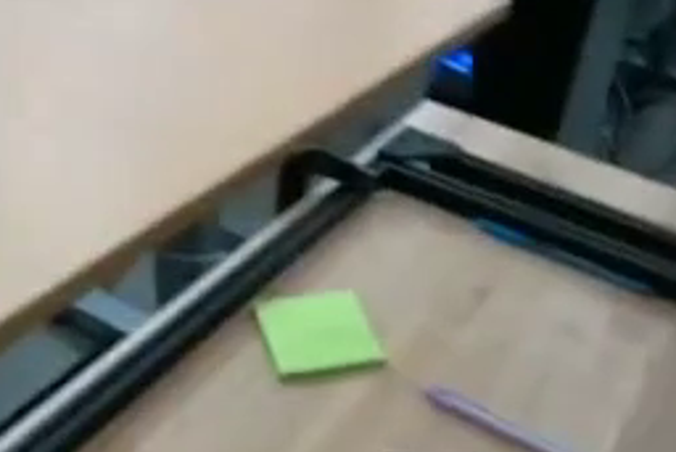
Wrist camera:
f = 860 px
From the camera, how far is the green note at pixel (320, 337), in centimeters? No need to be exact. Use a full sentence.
The camera sees the green note at pixel (320, 337) at a depth of 60 cm.

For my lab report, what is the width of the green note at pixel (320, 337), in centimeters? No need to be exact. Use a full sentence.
The real-world width of the green note at pixel (320, 337) is close to 7 cm.

